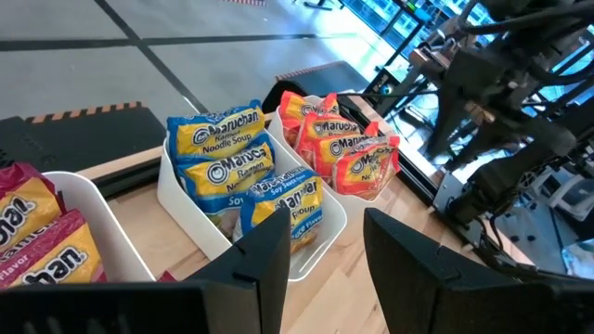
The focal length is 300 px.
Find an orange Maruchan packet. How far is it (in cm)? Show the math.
Position in the image: (366, 168)
Edge pixels: (364, 198), (366, 140)
Span in pixels = √((366 − 364)² + (198 − 140)²) = 58 px
True span ≈ 8.7 cm
Depth = focal length × true span ÷ span in pixels = 300 × 8.7 ÷ 58 = 45.0 cm
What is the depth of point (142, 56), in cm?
178.4
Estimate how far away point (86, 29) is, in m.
1.672
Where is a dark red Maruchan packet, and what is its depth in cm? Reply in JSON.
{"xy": [54, 256], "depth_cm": 18.4}
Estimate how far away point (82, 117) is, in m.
1.286
